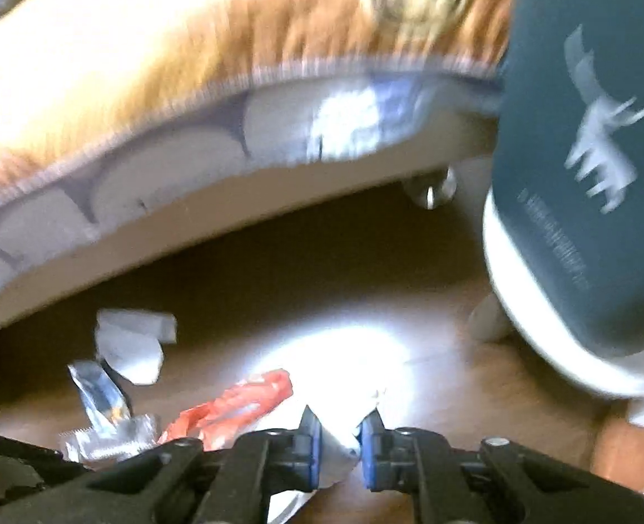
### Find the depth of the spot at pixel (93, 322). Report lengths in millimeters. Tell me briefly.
Somewhere near 585 mm.

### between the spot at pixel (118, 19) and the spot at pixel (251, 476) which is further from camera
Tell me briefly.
The spot at pixel (118, 19), by depth.

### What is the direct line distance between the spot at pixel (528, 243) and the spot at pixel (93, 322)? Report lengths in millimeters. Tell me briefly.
I get 611 mm.

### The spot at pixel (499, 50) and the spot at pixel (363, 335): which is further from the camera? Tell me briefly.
Probably the spot at pixel (363, 335).

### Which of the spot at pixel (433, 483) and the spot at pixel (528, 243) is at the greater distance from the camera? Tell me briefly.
I'd go with the spot at pixel (528, 243).

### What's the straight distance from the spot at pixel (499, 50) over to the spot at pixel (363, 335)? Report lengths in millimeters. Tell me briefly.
My estimate is 356 mm.

